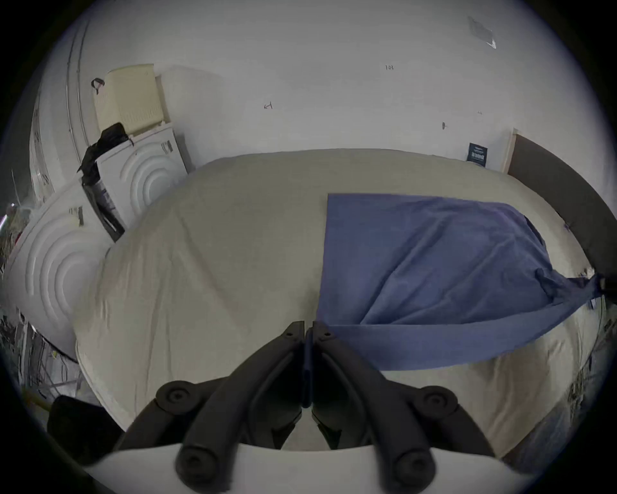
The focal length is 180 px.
Pixel (187,328) appears at a camera distance of 22 cm.
The distance between the lens and pixel (328,244) is 31 cm.
From where the picture was taken, pixel (205,275) is about 29 cm away.
